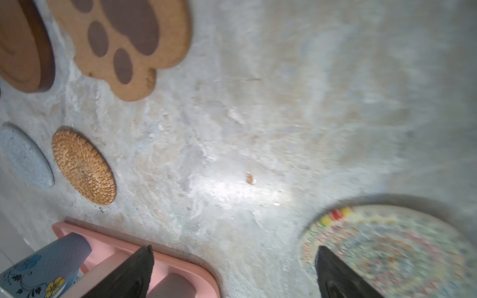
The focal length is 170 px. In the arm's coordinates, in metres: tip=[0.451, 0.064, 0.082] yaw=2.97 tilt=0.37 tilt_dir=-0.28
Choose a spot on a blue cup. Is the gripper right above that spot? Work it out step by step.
Blue cup: at (42, 276)
Spot straight below the gripper: (253, 191)
Gap right in the image ≈ -0.327 m
Gap up in the image ≈ -0.190 m
Image right, in the arm's axes = (cos(yaw), sin(yaw)) = (cos(2.97), sin(2.97)) = (-0.985, 0.171)
Image up, in the arm's axes = (-sin(yaw), cos(yaw)) = (-0.171, -0.985)
Move = gap right × image right + gap up × image up = -0.327 × (-0.985, 0.171) + (-0.190) × (-0.171, -0.985) = (0.355, 0.131) m
Target = tip + move = (0.451, 0.064) + (0.355, 0.131) = (0.806, 0.195) m
Length of the move = √(0.355² + 0.131²) = 0.378 m
Lined up (within 0.02 m)? 0.378 ≥ 0.02, so no
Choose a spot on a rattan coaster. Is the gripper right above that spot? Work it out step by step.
Rattan coaster: at (83, 167)
Spot straight below the gripper: (253, 191)
Gap right in the image ≈ -0.226 m
Gap up in the image ≈ -0.013 m, ignoring height (the point only appears above the landing spot because of the viewpoint)
Image right, in the arm's axes = (cos(yaw), sin(yaw)) = (cos(2.97), sin(2.97)) = (-0.985, 0.171)
Image up, in the arm's axes = (-sin(yaw), cos(yaw)) = (-0.171, -0.985)
Move = gap right × image right + gap up × image up = -0.226 × (-0.985, 0.171) + (-0.013) × (-0.171, -0.985) = (0.225, -0.026) m
Target = tip + move = (0.451, 0.064) + (0.225, -0.026) = (0.676, 0.038) m
Length of the move = √(0.225² + (-0.026)²) = 0.226 m
Lined up (within 0.02 m)? 0.226 ≥ 0.02, so no
